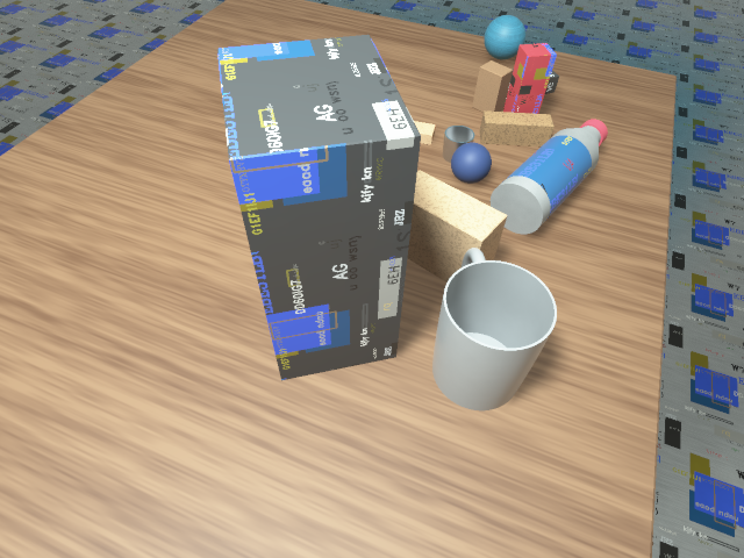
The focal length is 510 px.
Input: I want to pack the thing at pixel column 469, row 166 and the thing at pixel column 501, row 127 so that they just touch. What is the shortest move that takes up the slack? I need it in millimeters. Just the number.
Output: 48
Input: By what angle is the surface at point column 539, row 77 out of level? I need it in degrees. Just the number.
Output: 90
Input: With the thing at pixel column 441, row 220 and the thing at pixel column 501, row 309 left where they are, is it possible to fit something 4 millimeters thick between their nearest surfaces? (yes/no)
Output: yes
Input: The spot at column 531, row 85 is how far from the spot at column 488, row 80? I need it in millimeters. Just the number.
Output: 57
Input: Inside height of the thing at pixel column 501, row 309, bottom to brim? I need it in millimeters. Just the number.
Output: 86
